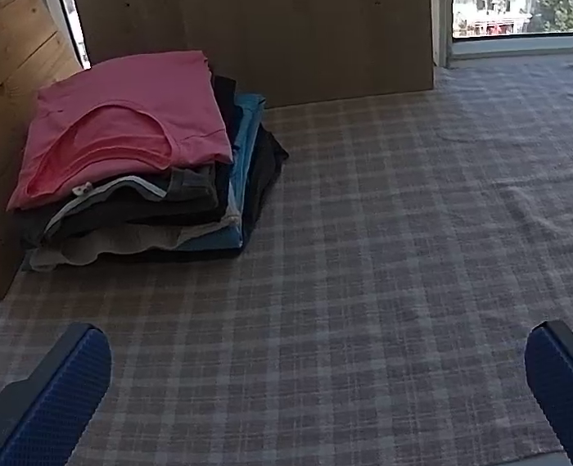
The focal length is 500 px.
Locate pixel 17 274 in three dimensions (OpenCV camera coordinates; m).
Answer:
(-0.332, 0.059, 0.557)

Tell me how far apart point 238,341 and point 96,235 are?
0.18 m

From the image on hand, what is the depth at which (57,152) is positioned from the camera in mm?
505

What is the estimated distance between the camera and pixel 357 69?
2.397 ft

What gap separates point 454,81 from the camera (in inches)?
29.57

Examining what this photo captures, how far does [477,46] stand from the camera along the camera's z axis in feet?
2.65

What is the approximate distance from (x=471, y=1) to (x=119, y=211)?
69.0cm

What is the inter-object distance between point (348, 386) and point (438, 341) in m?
0.09

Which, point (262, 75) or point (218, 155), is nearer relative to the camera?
point (218, 155)

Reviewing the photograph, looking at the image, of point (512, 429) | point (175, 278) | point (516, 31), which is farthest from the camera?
point (516, 31)

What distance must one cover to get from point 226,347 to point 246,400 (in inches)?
2.42

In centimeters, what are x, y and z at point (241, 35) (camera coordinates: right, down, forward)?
(-6.9, -29.0, 70.1)

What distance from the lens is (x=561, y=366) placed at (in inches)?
3.42

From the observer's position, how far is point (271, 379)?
421 mm

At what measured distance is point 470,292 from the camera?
45.4 cm

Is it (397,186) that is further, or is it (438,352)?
(397,186)

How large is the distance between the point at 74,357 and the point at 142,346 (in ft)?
1.27

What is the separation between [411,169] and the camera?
602 millimetres

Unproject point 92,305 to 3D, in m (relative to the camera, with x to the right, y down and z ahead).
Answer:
(-0.207, 0.082, 0.508)

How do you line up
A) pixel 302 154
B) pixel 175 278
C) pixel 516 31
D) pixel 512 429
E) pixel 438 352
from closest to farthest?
1. pixel 512 429
2. pixel 438 352
3. pixel 175 278
4. pixel 302 154
5. pixel 516 31

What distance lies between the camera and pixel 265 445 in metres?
0.38

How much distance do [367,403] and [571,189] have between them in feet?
1.18

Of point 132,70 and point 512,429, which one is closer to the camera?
point 512,429
